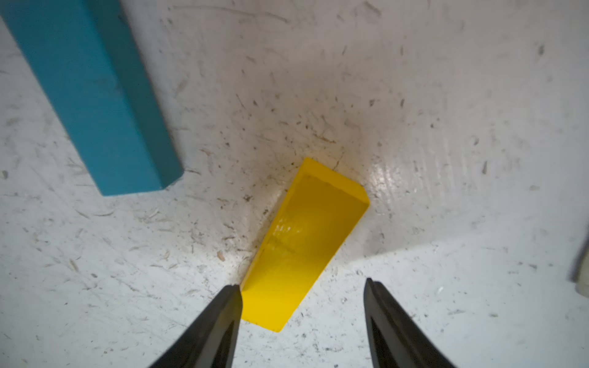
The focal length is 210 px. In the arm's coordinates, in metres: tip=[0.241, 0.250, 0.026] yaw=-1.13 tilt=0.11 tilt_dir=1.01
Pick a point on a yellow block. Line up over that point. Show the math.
Yellow block: at (326, 202)
Spot straight below the gripper: (296, 285)
Error right in the image ≈ 0.011 m
Error up in the image ≈ 0.045 m
Image right, in the arm's axes = (cos(yaw), sin(yaw)) = (cos(-1.13), sin(-1.13)) = (0.427, -0.904)
Image up, in the arm's axes = (-sin(yaw), cos(yaw)) = (0.904, 0.427)
Move = error right × image right + error up × image up = 0.011 × (0.427, -0.904) + 0.045 × (0.904, 0.427) = (0.045, 0.009) m
Goal = tip + move = (0.241, 0.250) + (0.045, 0.009) = (0.286, 0.259) m
Distance to move = √(0.045² + 0.009²) = 0.046 m
Lined up before moving (within 0.02 m)? 0.046 ≥ 0.02, so no
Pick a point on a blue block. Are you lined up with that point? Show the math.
Blue block: at (72, 36)
Spot straight below the gripper: (296, 285)
Error right in the image ≈ -0.073 m
Error up in the image ≈ 0.098 m
Image right, in the arm's axes = (cos(yaw), sin(yaw)) = (cos(-1.13), sin(-1.13)) = (0.427, -0.904)
Image up, in the arm's axes = (-sin(yaw), cos(yaw)) = (0.904, 0.427)
Move = error right × image right + error up × image up = -0.073 × (0.427, -0.904) + 0.098 × (0.904, 0.427) = (0.057, 0.108) m
Goal = tip + move = (0.241, 0.250) + (0.057, 0.108) = (0.298, 0.358) m
Distance to move = √(0.057² + 0.108²) = 0.122 m
Lined up (within 0.02 m)? 0.122 ≥ 0.02, so no
